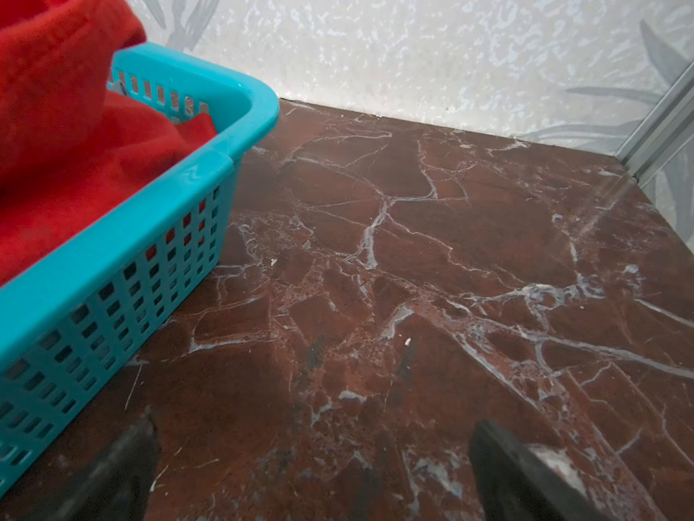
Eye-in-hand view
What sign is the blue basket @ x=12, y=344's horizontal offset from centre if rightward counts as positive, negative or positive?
Negative

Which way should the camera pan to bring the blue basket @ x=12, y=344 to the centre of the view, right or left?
Left

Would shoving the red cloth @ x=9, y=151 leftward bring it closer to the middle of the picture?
No

